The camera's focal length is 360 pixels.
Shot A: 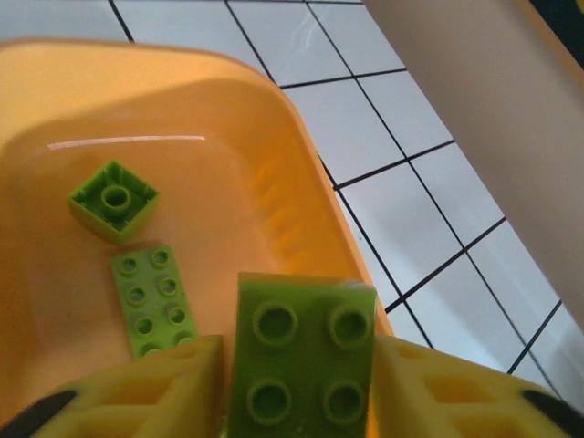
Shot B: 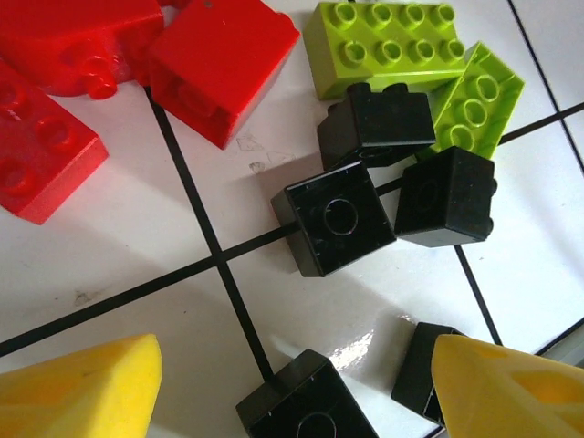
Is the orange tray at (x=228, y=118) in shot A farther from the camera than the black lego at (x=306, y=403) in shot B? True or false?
True
